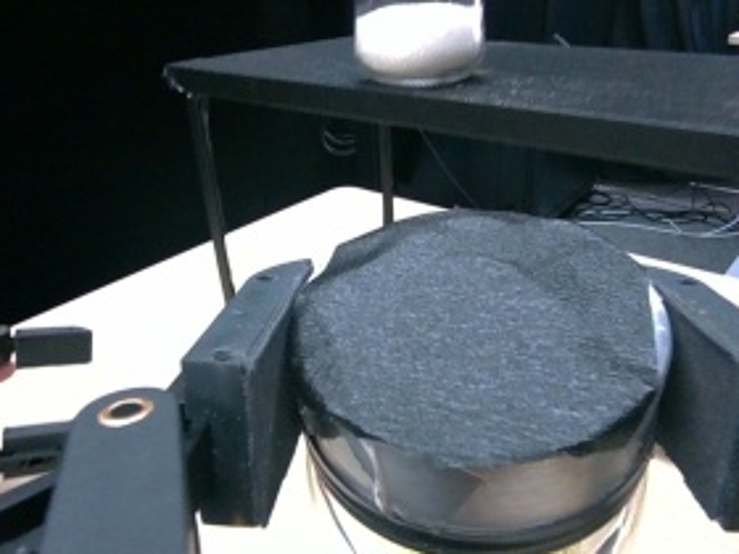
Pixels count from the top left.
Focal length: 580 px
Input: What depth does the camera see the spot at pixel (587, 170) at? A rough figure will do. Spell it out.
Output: two hundred twenty-two centimetres
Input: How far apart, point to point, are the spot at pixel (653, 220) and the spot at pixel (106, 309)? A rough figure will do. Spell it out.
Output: two hundred nine centimetres
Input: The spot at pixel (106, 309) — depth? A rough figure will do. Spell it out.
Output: fifty-four centimetres
